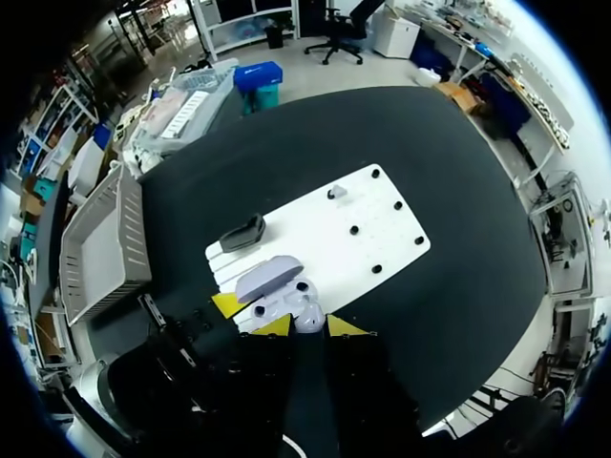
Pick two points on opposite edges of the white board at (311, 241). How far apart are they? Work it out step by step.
True span ~ 15.9 cm
Edges: (290, 202), (346, 305)
Span in pixels = sqrt((346 - 290)**2 + (305 - 202)**2) = 117 px
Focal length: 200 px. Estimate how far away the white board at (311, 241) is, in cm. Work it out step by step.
Depth = focal length * true span / span in pixels = 200 * 15.9 / 117 = 27.2 cm
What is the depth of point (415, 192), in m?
0.29
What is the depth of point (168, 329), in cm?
12.1
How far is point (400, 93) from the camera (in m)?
0.36
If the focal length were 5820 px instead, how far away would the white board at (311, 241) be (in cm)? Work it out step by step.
Depth = focal length * true span / span in pixels = 5820 * 15.9 / 117 = 790.9 cm
